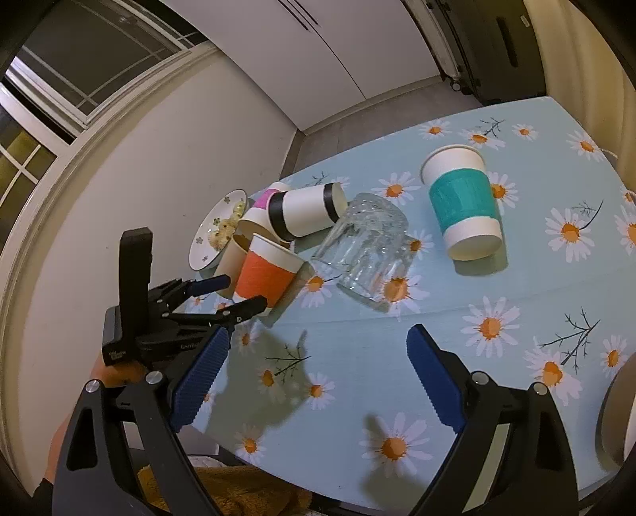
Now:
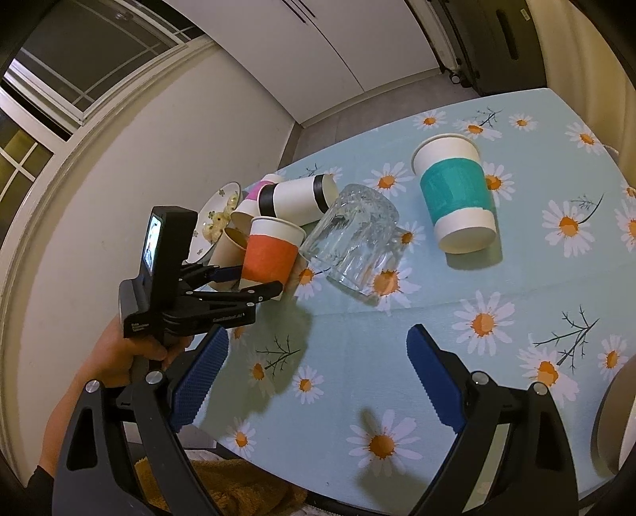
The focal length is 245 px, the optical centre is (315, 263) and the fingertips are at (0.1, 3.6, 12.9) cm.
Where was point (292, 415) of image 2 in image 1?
[302, 420]
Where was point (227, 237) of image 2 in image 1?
[236, 243]
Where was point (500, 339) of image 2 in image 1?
[506, 342]
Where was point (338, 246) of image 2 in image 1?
[349, 254]
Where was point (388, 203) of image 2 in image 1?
[399, 212]
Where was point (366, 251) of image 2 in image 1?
[376, 259]
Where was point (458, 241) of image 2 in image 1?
[466, 249]
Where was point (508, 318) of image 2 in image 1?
[514, 321]
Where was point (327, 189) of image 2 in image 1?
[336, 198]
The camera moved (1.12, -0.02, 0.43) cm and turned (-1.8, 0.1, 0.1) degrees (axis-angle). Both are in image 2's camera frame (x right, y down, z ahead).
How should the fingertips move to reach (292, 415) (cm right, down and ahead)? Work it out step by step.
In image 1: (302, 420)
Lens distortion: too large to triangulate
Depth by eye ≈ 22.5 cm
Right of the camera ≈ -2.5 cm
Down from the camera ≈ 16.2 cm
Offset = (right, down, depth) - fingertips = (-2.5, 16.2, 22.5) - (0.1, 3.6, 12.9) = (-2.6, 12.6, 9.6) cm
Between the fingers? no
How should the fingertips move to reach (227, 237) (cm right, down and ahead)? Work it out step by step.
In image 1: (236, 243)
Lens distortion: small
Without the rotation = (236, 243) rotated by (1.8, -0.1, -0.1) degrees = (235, 235)
Parallax in x = 235 - 227 = 8 px, too small to triangulate
Depth by eye ≈ 33.1 cm
Right of the camera ≈ -12.4 cm
Down from the camera ≈ -3.8 cm
Offset = (right, down, depth) - fingertips = (-12.4, -3.8, 33.1) - (0.1, 3.6, 12.9) = (-12.5, -7.4, 20.2) cm
Between the fingers? no
